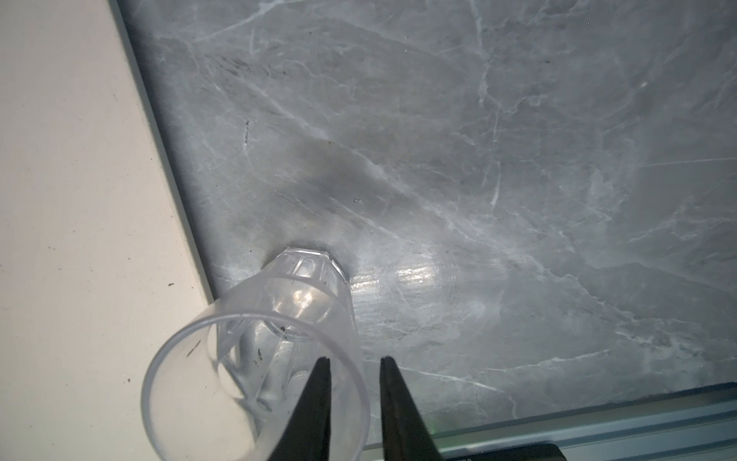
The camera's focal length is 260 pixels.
At what distance from the camera does the grey marble-patterned tabletop at pixel 518,160 appear? In cm, please. Just the number.
16.5
Tell me how far into the scene point 531,324 sits, measured from the camera. In cm, please. Just the number.
19.1
Which has the larger depth value, point 399,395 or point 61,444?
point 61,444
Give me the depth of point 305,411. In cm, please. Just the number.
6.9
I wonder if point 92,441 is further away from the camera than point 622,32. (yes/no)
Yes
How far back from the lens is point 316,167? In cm, please. Just the number.
16.3
what's the real distance the grey marble-patterned tabletop at pixel 518,160 to point 305,411
In cm, please. Just the number.
17.3
